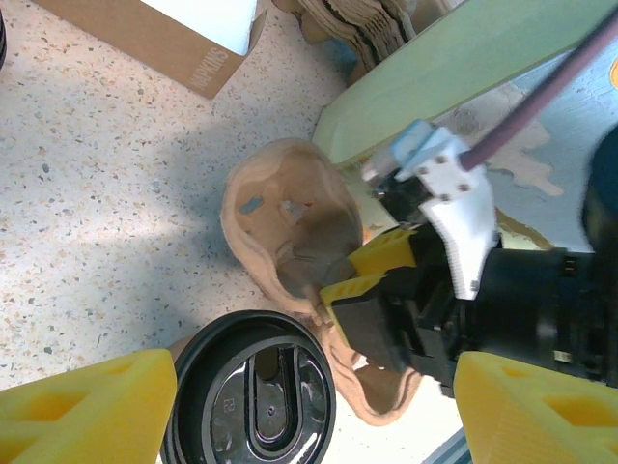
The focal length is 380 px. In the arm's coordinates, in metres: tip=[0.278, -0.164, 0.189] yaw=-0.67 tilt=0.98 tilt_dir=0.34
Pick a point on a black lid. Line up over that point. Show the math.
Black lid: at (256, 395)
Going straight down, the gripper lands at: (190, 361)
Offset right in the picture ≈ 0.028 m
Offset up in the picture ≈ -0.015 m
Picture right, in the arm's axes = (cos(yaw), sin(yaw)) = (cos(-0.67), sin(-0.67)) = (0.784, -0.621)
Picture up, in the arm's axes = (-sin(yaw), cos(yaw)) = (0.621, 0.784)
Move = offset right × picture right + offset up × picture up = 0.028 × (0.784, -0.621) + (-0.015) × (0.621, 0.784) = (0.013, -0.029) m
Target = tip + move = (0.278, -0.164) + (0.013, -0.029) = (0.291, -0.193) m
Length of the move = √(0.013² + (-0.029)²) = 0.032 m
Lined up to begin with (within 0.02 m)? 0.032 ≥ 0.02, so no
